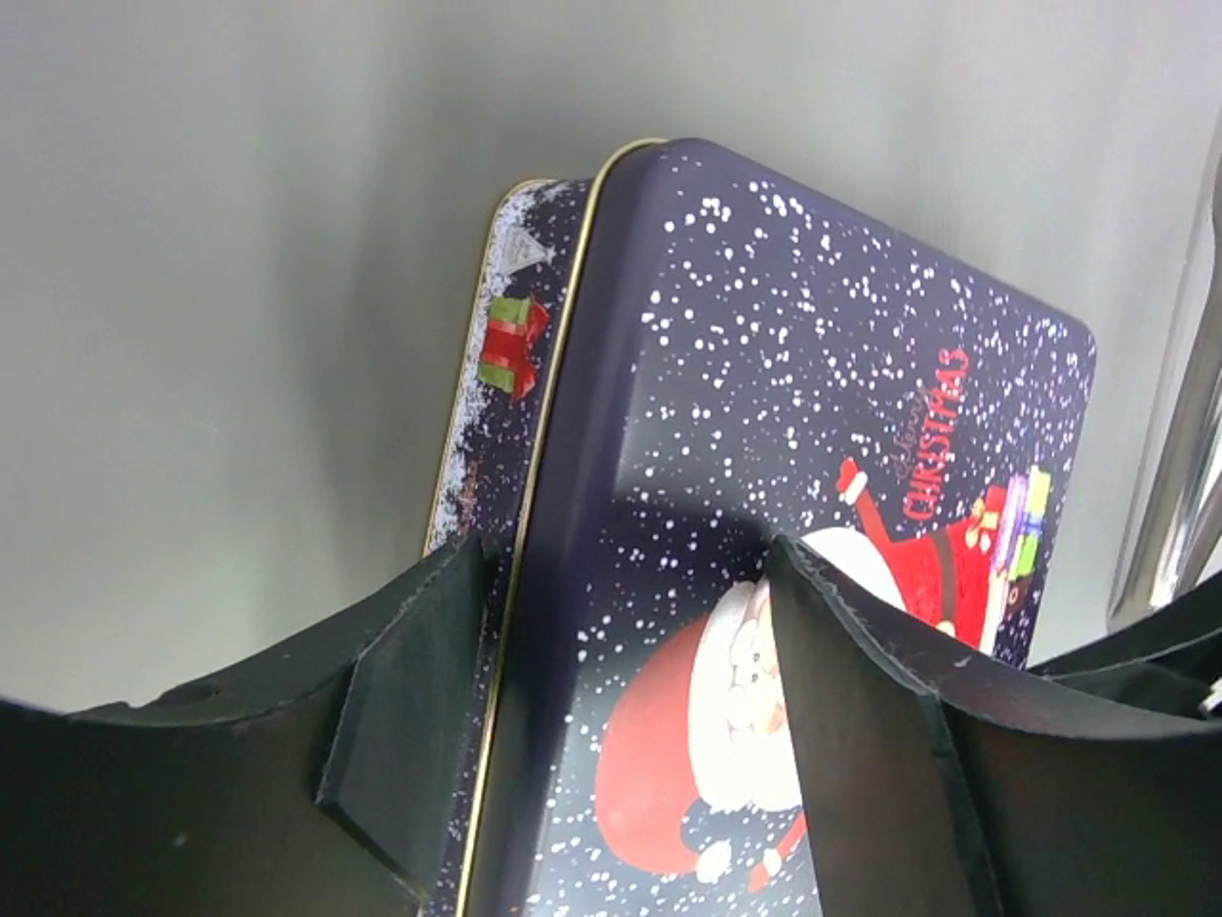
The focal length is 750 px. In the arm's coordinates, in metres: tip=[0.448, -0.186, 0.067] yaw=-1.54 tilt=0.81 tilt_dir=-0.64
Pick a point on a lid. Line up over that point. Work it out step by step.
Lid: pixel (804, 440)
Where the gripper would land: (625, 555)
Gap right in the picture ≈ 0.031 m
Gap up in the picture ≈ 0.023 m
Picture right, in the arm's axes = (cos(yaw), sin(yaw)) = (cos(-1.54), sin(-1.54)) = (0.031, -1.000)
Picture up, in the arm's axes = (-sin(yaw), cos(yaw)) = (1.000, 0.031)
Move = gap right × picture right + gap up × picture up = 0.031 × (0.031, -1.000) + 0.023 × (1.000, 0.031) = (0.024, -0.030) m
Goal = tip + move = (0.448, -0.186) + (0.024, -0.030) = (0.472, -0.216) m
Length of the move = √(0.024² + (-0.030)²) = 0.038 m
Lined up already (within 0.02 m)? 0.038 ≥ 0.02, so no
